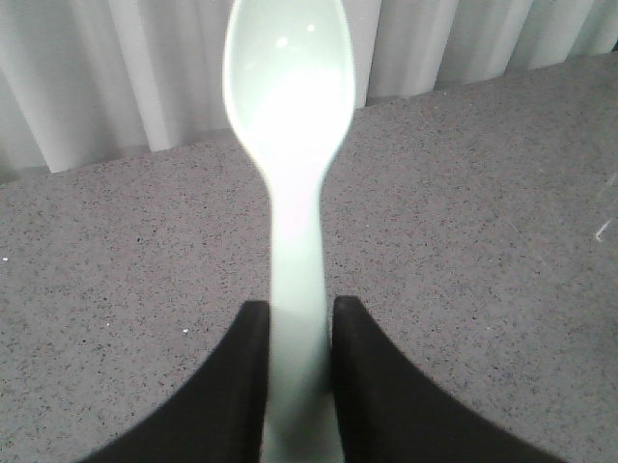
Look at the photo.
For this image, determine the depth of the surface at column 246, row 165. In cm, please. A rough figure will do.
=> 62
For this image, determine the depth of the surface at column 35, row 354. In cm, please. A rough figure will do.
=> 45
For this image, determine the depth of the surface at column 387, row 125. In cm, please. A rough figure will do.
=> 68
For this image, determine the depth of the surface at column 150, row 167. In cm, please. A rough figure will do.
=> 62
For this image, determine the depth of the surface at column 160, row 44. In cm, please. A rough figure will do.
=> 55
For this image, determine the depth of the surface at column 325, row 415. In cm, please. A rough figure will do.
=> 8
